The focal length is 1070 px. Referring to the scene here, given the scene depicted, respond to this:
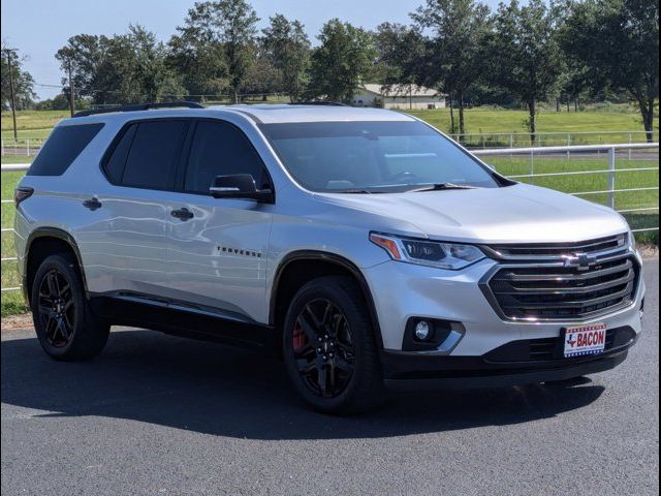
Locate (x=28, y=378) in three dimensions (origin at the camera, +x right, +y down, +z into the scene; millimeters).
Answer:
(-2151, 930, 7586)

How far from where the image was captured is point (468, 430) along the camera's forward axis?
578 cm

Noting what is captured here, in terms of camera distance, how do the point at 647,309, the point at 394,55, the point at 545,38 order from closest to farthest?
the point at 647,309 < the point at 394,55 < the point at 545,38

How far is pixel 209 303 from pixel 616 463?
9.38 ft

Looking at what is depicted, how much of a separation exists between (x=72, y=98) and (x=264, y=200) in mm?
4424

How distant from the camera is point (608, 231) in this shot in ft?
20.1

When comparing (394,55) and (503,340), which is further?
(394,55)

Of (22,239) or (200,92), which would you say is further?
(200,92)

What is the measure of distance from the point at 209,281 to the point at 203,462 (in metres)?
1.76

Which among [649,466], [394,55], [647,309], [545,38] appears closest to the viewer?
[649,466]

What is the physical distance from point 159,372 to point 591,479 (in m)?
3.74

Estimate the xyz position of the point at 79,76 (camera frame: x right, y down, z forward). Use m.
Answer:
(-2.51, -1.70, 10.62)

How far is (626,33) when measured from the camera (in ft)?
91.1

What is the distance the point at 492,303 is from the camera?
5621mm

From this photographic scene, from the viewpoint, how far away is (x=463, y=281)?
559 centimetres

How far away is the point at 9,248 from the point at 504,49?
13.3 metres

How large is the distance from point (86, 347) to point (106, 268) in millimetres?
700

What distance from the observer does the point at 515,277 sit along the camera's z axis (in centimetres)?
566

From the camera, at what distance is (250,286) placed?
6543mm

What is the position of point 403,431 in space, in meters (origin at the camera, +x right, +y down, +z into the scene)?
(0.40, 1.00, 5.79)

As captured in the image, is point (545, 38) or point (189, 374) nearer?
point (189, 374)

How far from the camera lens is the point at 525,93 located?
2836 centimetres

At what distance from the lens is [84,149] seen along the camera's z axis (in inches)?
322
